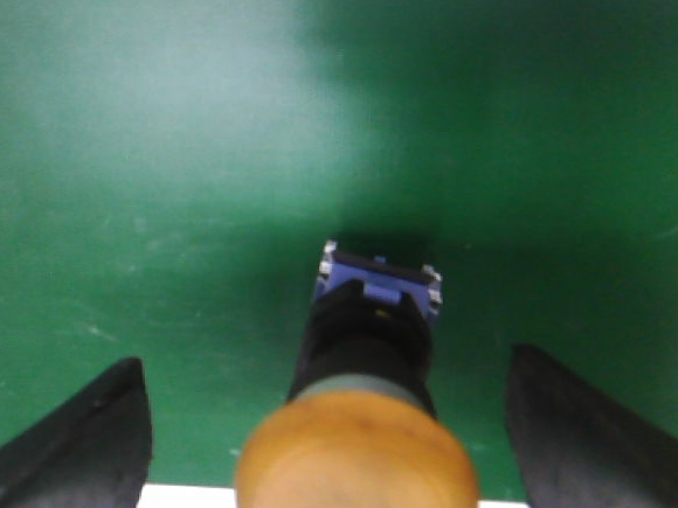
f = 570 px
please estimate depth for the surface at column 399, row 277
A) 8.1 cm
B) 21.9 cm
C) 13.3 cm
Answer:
C
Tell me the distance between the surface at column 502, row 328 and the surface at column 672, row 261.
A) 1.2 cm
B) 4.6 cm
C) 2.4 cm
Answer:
B
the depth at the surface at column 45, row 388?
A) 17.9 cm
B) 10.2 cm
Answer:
A
